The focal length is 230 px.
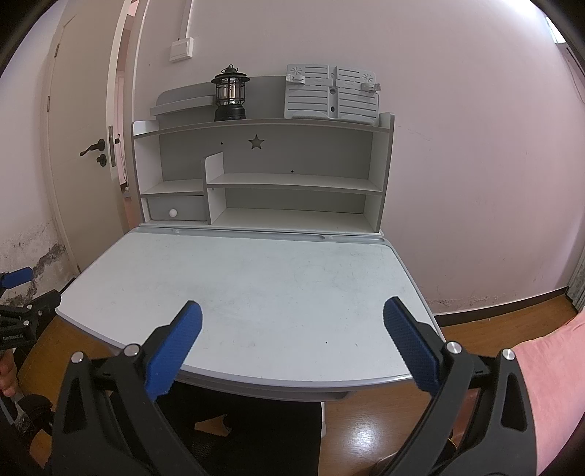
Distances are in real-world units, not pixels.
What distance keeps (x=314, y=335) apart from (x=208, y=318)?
0.568 feet

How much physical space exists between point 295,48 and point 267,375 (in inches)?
32.93

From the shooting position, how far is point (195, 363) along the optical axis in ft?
0.841

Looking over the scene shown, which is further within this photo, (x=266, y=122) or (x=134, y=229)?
(x=134, y=229)

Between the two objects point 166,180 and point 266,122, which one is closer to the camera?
point 266,122

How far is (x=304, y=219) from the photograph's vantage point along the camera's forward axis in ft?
2.272

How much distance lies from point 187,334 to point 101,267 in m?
0.552

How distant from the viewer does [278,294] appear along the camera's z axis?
39.7 cm

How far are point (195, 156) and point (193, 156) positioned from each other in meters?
0.011

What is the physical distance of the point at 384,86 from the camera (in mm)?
568

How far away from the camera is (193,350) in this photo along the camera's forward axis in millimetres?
275

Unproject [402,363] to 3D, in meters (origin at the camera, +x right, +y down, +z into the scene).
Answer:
(0.156, 0.176, 0.260)

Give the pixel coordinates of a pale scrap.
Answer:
[210,426]

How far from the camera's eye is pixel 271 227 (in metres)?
0.636

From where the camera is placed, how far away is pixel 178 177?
72.0 cm

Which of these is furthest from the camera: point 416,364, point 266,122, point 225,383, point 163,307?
point 266,122

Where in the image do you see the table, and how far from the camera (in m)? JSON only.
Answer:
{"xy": [256, 292], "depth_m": 0.400}

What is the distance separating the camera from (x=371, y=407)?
67.3 centimetres

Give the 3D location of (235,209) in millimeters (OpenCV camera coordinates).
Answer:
(-202, -107, 755)
